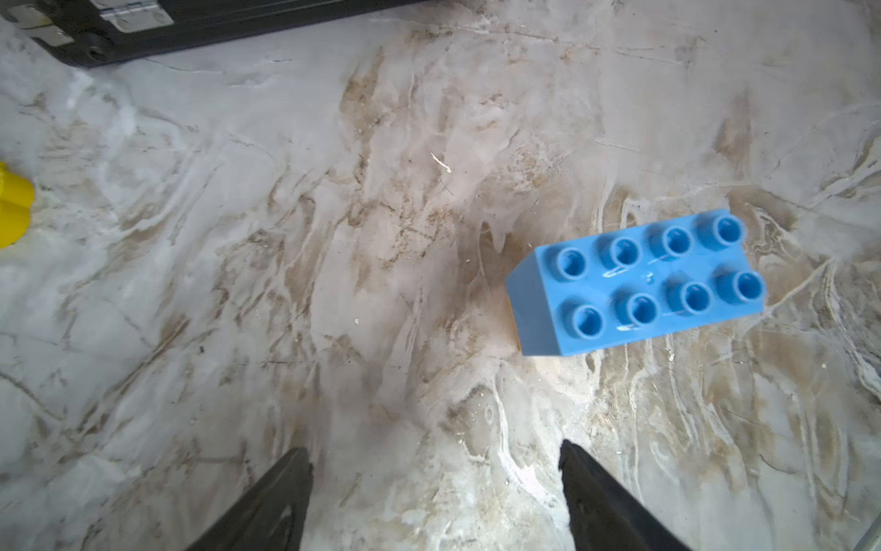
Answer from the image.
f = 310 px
Question: Relative to the hand, does the black case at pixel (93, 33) fall on the left or right?
Answer: left

Question: Relative to the hand, does the blue brick fall on the left or right?
Answer: right

Question: Compute the distance along the gripper's forward axis from the finger tips to the black case. Roughly is fine.
Answer: 17 cm

Question: please estimate depth for the blue brick
Roughly is fine.
Answer: 9 cm

